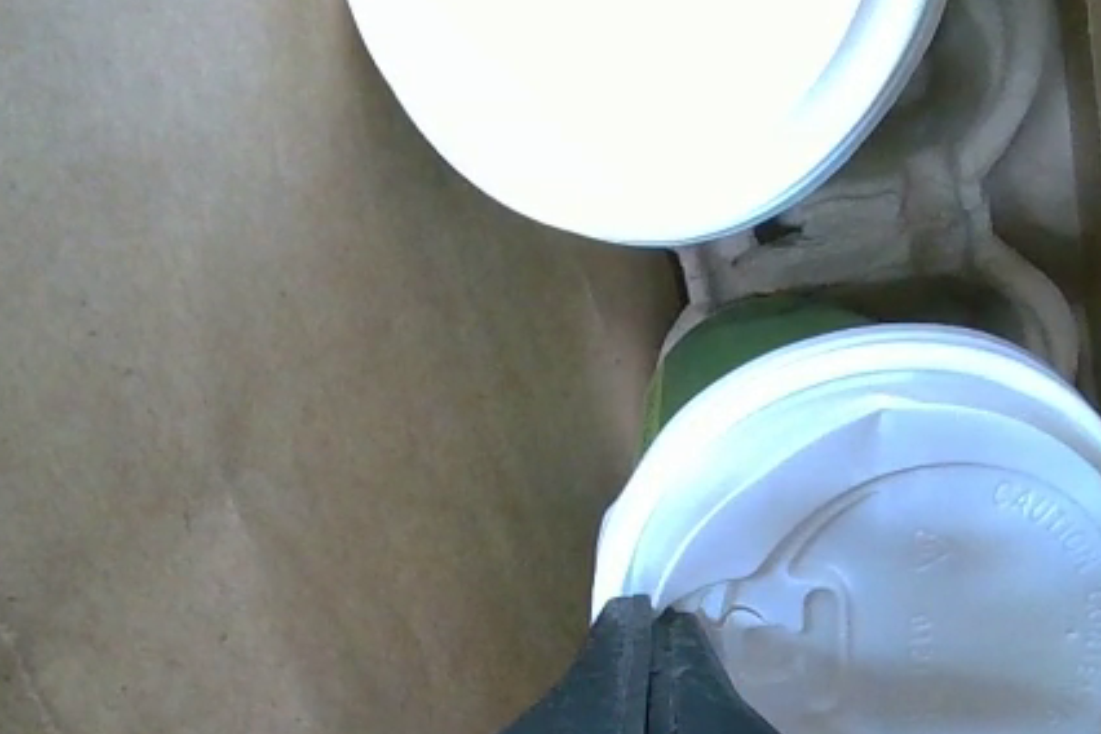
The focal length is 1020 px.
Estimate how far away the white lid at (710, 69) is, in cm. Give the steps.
True span ≈ 6.9 cm
Edges: (383, 69), (908, 69)
Apparent span = 908 - 383 = 525 px
Depth = focal length · true span / apparent span = 1020 · 6.9 / 525 = 13.4 cm
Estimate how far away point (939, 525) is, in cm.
14.2
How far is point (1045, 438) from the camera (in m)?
0.136
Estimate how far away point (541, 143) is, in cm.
14.0
